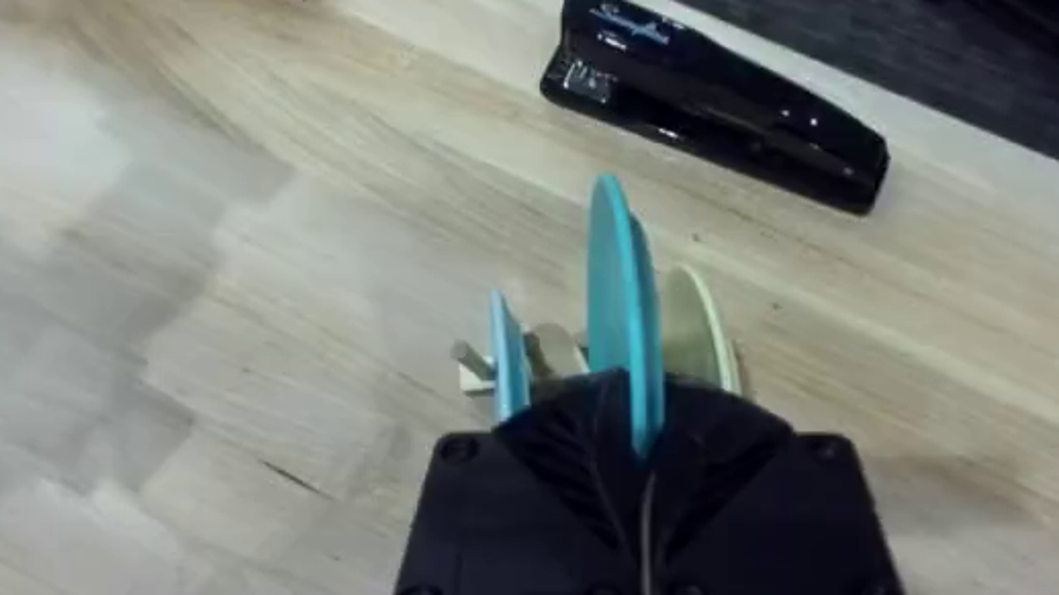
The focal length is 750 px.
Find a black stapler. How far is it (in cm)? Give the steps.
Position in the image: (716, 99)
Opposite edges: (558, 39), (887, 163)
Span in pixels = sqrt((887 - 558)**2 + (163 - 39)**2) = 352 px
Physical span ~ 16.9 cm
Distance = focal length * physical span / span in pixels = 750 * 16.9 / 352 = 36.0 cm
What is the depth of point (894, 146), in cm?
39.7
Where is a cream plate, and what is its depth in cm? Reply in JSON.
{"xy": [704, 328], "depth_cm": 26.2}
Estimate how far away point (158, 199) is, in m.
0.389
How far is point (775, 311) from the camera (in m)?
0.375
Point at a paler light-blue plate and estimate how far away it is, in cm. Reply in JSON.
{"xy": [508, 358], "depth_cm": 25.1}
